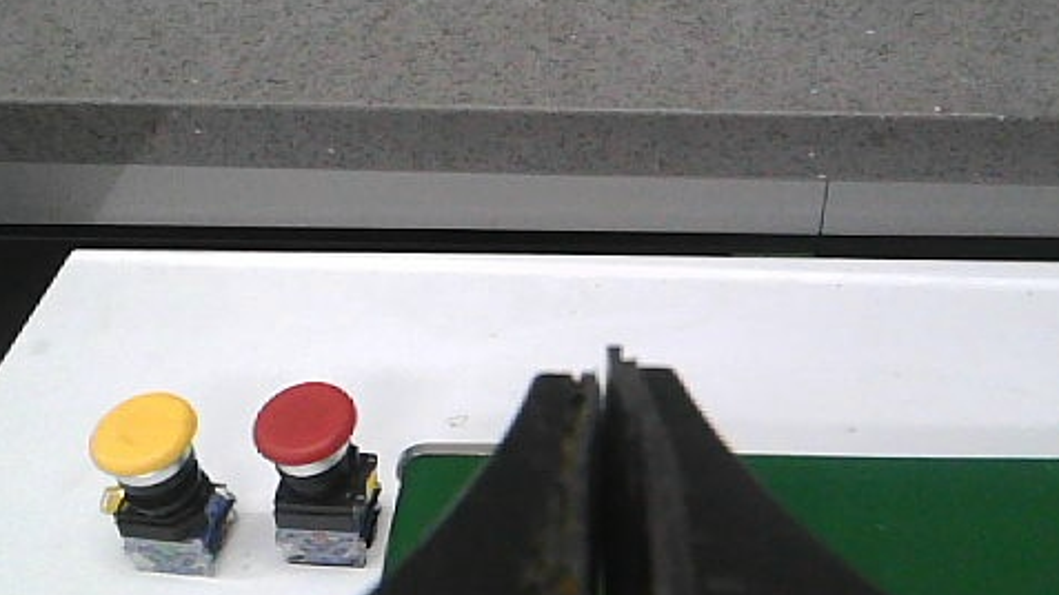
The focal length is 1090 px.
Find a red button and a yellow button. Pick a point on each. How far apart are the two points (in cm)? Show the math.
Red button: at (311, 451), depth ≈ 40.8 cm
Yellow button: at (147, 465), depth ≈ 40.5 cm
Difference in the image plane ≈ 6.0 cm
Depth difference = 40.8 − 40.5 = 0.3 cm
Straight-line distance = √(difference in the image plane² + depth difference²) = √(6.0² + 0.3²) = 6.0 cm
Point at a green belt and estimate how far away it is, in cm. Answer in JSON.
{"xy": [995, 585], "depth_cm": 35.9}
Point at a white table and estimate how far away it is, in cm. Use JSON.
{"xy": [884, 351], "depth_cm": 53.7}
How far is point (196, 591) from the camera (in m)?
0.445
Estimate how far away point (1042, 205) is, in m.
0.569
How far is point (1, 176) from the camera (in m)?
0.590
